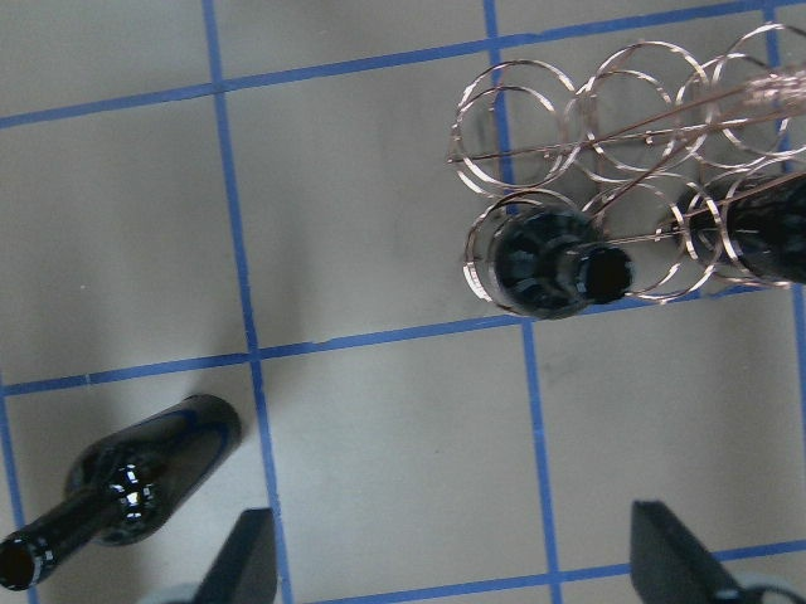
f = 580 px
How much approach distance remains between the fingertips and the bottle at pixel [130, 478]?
Around 19.5 cm
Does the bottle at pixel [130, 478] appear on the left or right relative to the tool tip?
Left
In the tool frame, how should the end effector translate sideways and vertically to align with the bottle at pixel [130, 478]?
Left 18.3 cm; down 6.9 cm
